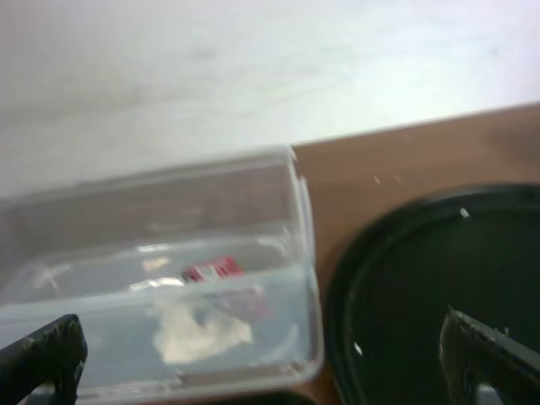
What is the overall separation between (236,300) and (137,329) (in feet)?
0.232

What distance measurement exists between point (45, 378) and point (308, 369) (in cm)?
20.9

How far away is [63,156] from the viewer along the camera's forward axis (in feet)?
1.992

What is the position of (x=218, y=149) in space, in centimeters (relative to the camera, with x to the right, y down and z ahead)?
(-8.7, -9.1, 62.1)

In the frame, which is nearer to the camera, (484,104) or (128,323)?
(128,323)

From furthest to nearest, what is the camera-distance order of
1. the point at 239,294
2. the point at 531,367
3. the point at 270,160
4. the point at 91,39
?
the point at 91,39, the point at 270,160, the point at 239,294, the point at 531,367

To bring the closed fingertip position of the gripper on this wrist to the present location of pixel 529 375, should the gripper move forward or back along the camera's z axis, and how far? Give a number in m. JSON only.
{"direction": "back", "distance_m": 0.030}

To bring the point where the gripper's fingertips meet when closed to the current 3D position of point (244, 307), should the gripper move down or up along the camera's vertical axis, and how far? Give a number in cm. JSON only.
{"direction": "down", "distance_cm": 3.0}

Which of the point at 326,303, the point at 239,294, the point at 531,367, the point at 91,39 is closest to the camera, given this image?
the point at 531,367

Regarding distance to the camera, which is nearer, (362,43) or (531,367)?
(531,367)

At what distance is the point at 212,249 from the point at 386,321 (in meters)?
0.198

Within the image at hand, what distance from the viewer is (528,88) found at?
60.7 centimetres

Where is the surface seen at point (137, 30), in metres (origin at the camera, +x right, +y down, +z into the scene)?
(-0.190, -0.247, 0.520)

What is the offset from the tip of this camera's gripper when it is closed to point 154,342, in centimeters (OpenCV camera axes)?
(-7.6, 6.1, 14.9)

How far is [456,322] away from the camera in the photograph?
0.292 feet

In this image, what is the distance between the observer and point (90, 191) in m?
0.385

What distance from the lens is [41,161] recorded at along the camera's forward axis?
608mm

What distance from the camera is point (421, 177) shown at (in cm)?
47.8

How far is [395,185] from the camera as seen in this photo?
0.468 m

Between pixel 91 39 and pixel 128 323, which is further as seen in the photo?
pixel 91 39

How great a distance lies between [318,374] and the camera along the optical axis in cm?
26.0

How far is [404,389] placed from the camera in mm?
242

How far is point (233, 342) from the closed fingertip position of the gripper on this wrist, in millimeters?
172

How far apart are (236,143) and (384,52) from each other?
0.272 meters

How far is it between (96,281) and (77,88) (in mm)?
329

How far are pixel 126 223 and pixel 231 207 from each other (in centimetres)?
12.1

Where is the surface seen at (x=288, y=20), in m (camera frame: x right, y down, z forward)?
(0.027, -0.264, 0.530)
